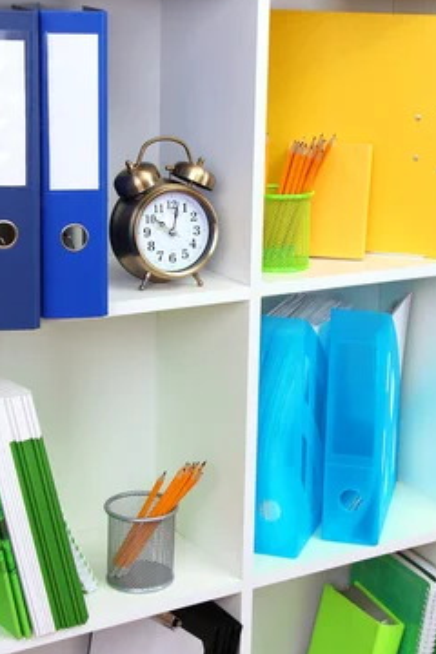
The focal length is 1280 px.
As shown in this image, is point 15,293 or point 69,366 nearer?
point 15,293

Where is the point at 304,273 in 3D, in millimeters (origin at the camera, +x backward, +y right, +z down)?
(-1688, 114, -71)

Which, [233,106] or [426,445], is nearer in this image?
[233,106]

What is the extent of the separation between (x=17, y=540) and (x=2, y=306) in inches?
11.4

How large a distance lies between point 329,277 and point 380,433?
9.9 inches

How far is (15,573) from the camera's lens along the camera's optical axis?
151 cm

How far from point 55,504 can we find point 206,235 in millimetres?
375

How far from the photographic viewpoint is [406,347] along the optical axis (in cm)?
197

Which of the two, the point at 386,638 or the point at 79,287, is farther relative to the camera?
the point at 386,638

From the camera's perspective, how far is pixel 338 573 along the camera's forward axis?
2107mm

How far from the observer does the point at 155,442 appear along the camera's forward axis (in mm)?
1875

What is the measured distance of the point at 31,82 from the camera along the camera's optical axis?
1335 millimetres

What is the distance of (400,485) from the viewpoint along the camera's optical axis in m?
2.01

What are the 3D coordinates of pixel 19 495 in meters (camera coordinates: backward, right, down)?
(-1.49, -0.23, 0.19)

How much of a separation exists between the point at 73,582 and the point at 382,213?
675mm

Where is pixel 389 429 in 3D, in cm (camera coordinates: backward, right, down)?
(-183, 25, 15)

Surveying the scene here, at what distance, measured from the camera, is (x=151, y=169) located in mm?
1578

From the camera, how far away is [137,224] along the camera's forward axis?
155 centimetres

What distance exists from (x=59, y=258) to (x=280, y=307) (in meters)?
0.54

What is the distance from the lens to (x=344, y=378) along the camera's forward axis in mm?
1762

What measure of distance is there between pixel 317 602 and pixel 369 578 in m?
0.12
